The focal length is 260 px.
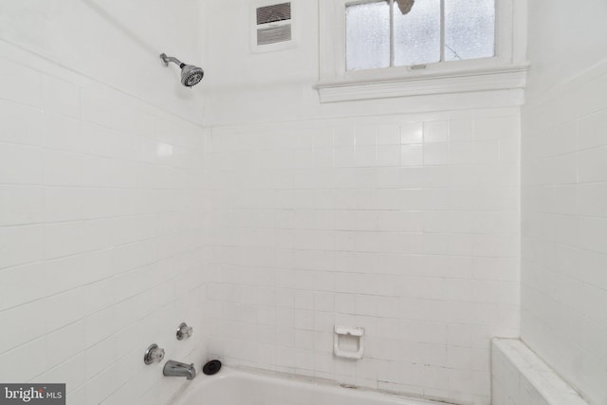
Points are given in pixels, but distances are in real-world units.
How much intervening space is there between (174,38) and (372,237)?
139cm

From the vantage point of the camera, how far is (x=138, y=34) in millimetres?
1042

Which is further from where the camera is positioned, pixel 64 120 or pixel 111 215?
pixel 111 215

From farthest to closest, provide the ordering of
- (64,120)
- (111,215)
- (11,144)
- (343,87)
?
(343,87) > (111,215) > (64,120) > (11,144)

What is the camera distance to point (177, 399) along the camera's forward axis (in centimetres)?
124

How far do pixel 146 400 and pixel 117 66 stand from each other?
4.43 ft

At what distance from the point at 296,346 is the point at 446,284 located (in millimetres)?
838

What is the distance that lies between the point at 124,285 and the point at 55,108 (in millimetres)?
640

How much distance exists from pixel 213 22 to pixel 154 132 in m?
0.80

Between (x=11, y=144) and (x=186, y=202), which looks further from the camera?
(x=186, y=202)

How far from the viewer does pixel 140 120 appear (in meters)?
1.06

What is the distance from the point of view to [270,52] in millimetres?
1405

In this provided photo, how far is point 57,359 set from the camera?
2.50 ft

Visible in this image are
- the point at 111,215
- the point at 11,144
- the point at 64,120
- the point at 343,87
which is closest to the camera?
the point at 11,144

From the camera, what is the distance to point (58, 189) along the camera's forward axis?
0.77 metres

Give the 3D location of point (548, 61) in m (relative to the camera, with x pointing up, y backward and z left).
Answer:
(0.55, -1.00, -0.95)

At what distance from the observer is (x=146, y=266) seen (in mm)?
1083

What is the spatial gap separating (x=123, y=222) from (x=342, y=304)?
1.06 meters

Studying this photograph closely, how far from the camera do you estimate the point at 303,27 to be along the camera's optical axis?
4.45 feet

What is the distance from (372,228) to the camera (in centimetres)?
130

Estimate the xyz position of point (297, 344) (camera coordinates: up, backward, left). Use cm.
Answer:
(-77, -139, 3)

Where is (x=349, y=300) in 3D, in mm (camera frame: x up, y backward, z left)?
(-505, -1328, -238)

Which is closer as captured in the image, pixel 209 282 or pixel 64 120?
pixel 64 120
